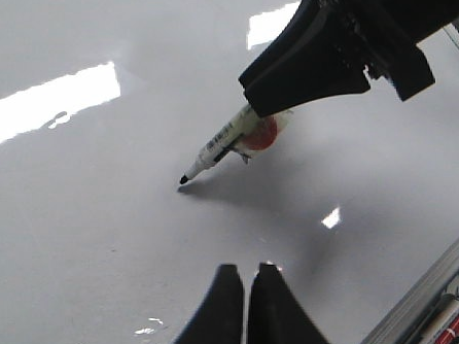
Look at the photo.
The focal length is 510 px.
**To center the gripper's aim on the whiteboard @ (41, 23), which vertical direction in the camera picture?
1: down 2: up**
2

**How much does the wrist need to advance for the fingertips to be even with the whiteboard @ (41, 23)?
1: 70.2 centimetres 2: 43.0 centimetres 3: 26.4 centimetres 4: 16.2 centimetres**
3

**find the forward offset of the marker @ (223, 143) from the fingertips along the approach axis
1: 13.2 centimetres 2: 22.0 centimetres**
2

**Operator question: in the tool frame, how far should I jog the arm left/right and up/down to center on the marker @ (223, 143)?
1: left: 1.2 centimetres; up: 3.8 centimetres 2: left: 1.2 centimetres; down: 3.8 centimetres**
2

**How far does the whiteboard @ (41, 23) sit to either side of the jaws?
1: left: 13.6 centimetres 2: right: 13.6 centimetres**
1

